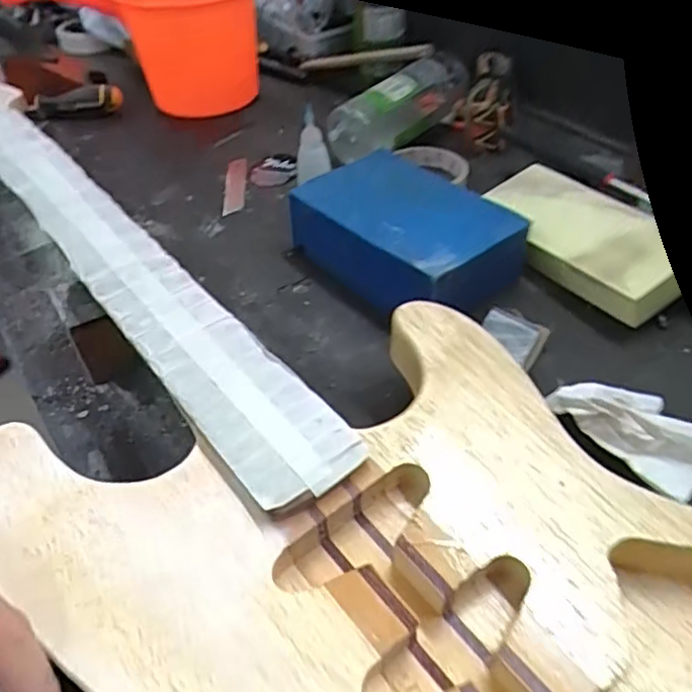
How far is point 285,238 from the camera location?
1.739 ft

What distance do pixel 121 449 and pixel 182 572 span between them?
5.74 inches

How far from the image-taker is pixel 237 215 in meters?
0.583

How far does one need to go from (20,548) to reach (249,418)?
11.5cm

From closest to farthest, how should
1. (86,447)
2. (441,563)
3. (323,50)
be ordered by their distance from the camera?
1. (441,563)
2. (86,447)
3. (323,50)

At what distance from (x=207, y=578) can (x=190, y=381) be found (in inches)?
4.07

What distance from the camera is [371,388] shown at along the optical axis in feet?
1.374

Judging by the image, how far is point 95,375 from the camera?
16.85 inches

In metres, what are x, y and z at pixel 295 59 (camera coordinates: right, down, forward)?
(-0.064, -0.367, 0.806)

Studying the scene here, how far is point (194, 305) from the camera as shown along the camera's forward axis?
367 millimetres

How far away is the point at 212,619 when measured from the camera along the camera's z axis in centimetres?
25.6

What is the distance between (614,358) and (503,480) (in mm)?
173

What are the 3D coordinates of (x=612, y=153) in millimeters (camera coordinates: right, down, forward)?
(269, -195, 635)

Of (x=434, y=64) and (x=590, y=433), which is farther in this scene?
(x=434, y=64)

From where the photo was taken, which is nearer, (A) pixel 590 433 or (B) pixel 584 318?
(A) pixel 590 433

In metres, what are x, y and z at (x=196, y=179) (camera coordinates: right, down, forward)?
(-0.143, -0.160, 0.604)

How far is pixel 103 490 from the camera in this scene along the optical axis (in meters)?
0.297

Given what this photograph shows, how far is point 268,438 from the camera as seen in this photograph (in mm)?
309

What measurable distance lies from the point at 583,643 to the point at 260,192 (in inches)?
18.76

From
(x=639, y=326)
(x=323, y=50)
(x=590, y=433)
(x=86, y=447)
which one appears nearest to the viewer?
(x=590, y=433)

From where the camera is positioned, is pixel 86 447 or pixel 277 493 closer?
pixel 277 493

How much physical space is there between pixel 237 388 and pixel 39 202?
0.237m

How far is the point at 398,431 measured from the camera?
319 mm
